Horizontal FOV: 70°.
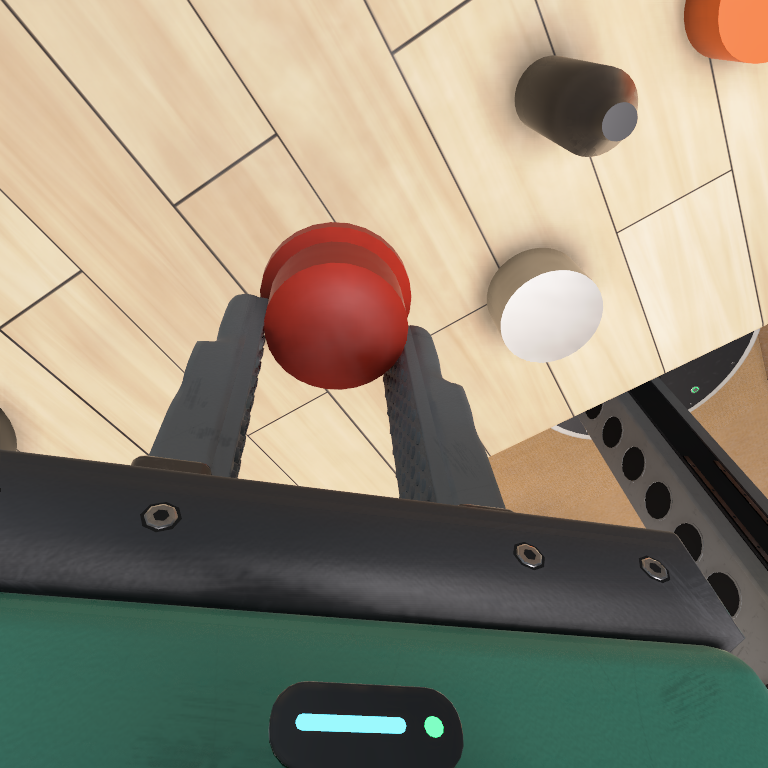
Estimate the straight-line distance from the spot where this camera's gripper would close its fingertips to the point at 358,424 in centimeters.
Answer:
52.2

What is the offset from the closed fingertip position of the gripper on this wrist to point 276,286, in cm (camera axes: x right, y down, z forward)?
(-1.1, -1.2, -2.4)

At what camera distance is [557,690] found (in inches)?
2.41

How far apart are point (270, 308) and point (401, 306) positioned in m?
0.034

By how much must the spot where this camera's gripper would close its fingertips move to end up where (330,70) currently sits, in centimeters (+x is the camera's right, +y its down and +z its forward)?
(-2.9, -25.3, 29.9)

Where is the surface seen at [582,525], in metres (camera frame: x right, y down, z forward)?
(0.032, 0.023, 0.087)

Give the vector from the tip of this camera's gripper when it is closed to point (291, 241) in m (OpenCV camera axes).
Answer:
(-0.009, -0.025, -0.016)

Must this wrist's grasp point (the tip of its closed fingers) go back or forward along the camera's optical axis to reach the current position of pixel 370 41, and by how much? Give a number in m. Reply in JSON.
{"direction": "forward", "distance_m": 0.290}

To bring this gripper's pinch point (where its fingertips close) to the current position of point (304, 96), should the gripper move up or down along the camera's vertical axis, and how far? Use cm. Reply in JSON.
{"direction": "up", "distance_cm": 23.6}

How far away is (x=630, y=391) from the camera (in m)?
1.172

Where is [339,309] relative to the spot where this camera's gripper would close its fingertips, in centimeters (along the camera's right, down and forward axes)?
(0.5, -0.5, -2.7)

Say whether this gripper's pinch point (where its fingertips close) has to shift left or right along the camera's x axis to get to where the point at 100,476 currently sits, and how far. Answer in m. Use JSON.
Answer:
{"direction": "left", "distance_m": 0.021}

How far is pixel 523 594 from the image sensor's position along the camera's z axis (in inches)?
2.84

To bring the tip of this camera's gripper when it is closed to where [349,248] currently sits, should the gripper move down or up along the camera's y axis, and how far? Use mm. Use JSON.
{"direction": "up", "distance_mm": 22}

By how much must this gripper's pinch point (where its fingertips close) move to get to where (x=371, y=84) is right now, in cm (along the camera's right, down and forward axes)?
(0.6, -24.6, 30.8)

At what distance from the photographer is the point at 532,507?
189.6cm

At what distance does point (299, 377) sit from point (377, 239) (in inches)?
1.72

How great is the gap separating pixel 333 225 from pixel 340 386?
4.4 cm

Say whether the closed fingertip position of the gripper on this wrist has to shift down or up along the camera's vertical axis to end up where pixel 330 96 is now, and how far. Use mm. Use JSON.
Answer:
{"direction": "up", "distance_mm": 237}

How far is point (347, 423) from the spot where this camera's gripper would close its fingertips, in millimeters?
520
